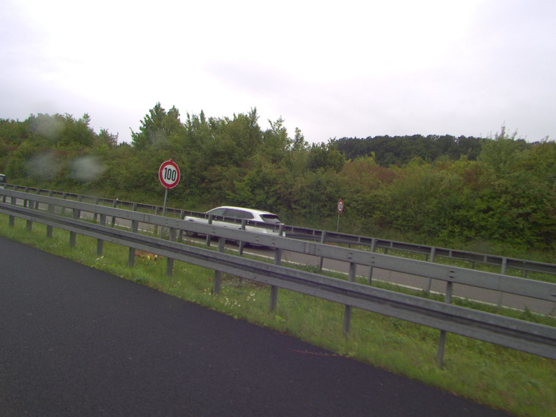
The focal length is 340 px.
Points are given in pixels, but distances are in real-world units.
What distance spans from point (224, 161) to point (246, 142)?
278 centimetres

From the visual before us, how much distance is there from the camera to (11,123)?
80.7 m

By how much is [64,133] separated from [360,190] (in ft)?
162

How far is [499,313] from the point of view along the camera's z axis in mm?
6112

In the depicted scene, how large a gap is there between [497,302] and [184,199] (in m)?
28.6

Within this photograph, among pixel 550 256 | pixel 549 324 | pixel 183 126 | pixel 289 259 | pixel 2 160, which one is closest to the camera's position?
pixel 549 324

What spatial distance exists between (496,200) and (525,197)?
136 cm

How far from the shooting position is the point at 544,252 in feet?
55.8

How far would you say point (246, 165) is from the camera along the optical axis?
2989 cm

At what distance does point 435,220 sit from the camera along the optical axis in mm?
19797

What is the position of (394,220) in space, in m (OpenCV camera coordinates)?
(7.57, 0.73, 21.77)

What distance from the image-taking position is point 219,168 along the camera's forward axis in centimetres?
3071

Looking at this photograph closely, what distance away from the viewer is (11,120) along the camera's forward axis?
8039cm

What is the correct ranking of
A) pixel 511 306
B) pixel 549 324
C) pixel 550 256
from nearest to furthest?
pixel 549 324
pixel 511 306
pixel 550 256

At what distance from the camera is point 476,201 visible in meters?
18.5

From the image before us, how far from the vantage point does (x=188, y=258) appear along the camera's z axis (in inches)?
248

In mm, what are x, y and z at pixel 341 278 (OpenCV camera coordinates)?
(1546, 1628, 8211)

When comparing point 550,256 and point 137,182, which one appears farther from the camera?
point 137,182

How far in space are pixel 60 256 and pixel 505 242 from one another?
19.9m

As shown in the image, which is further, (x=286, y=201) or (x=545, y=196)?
(x=286, y=201)

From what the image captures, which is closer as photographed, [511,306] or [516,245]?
[511,306]

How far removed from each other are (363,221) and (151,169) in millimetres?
22815

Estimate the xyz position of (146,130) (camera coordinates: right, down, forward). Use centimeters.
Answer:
(-1636, -938, 4386)
